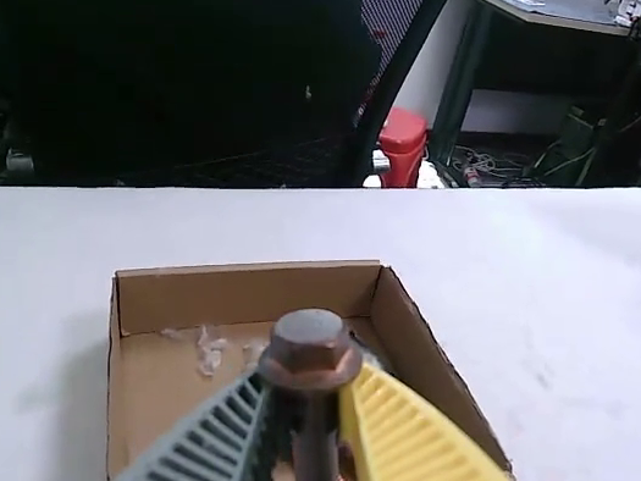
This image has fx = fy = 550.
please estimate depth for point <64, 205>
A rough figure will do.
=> 40 centimeters.
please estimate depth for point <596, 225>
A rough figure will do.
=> 48 centimeters.
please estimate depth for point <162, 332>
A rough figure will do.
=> 31 centimeters.
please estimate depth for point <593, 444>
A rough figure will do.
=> 29 centimeters.
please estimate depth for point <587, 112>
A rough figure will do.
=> 179 centimeters.
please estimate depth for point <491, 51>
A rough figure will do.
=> 184 centimeters.
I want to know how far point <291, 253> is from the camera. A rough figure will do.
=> 39 centimeters, roughly.
